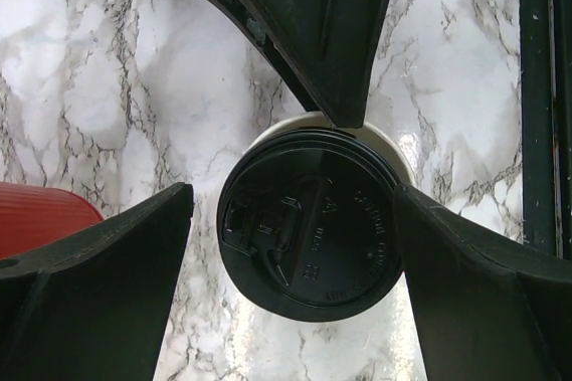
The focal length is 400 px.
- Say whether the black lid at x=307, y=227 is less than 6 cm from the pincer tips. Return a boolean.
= true
